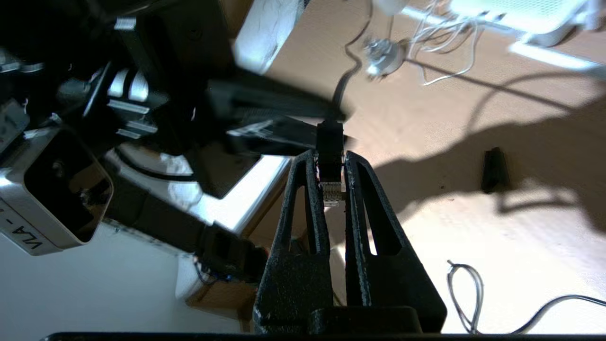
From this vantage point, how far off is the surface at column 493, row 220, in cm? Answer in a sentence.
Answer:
Relative to the camera, the surface at column 493, row 220 sits at a depth of 37 cm.
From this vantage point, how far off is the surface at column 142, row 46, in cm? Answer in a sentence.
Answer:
Relative to the camera, the surface at column 142, row 46 sits at a depth of 14 cm.
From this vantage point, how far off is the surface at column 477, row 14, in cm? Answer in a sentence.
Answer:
Relative to the camera, the surface at column 477, row 14 sits at a depth of 45 cm.
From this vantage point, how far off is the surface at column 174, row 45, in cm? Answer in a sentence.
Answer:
Relative to the camera, the surface at column 174, row 45 sits at a depth of 15 cm.
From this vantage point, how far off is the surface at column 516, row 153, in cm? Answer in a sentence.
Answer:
Relative to the camera, the surface at column 516, row 153 sits at a depth of 37 cm.
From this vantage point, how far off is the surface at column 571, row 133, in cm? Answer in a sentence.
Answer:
Relative to the camera, the surface at column 571, row 133 sits at a depth of 33 cm.
